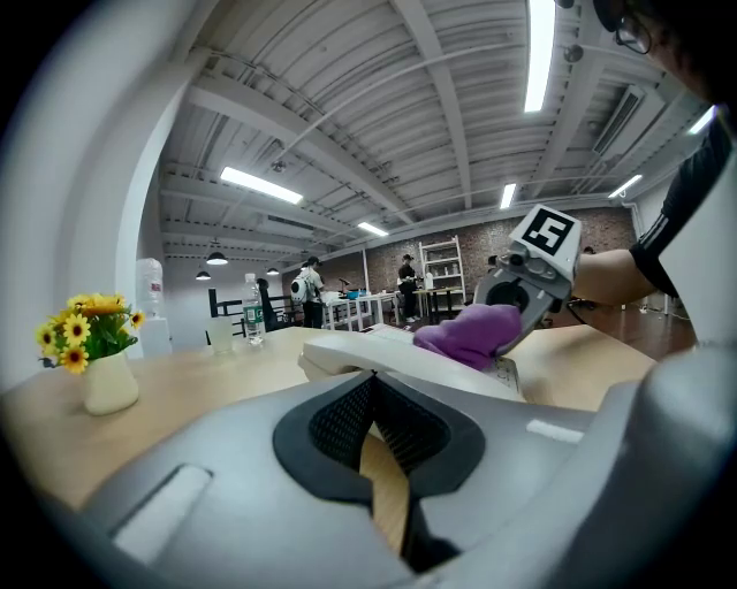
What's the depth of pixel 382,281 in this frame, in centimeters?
Pixel 382,281 sits about 522.9 centimeters away.
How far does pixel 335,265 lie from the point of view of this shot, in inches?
About 230.0 inches.
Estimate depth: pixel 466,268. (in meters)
Pixel 466,268 sits about 4.148 meters away.
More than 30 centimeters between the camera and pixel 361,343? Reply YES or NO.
NO
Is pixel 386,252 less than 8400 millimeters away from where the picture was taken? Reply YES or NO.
YES
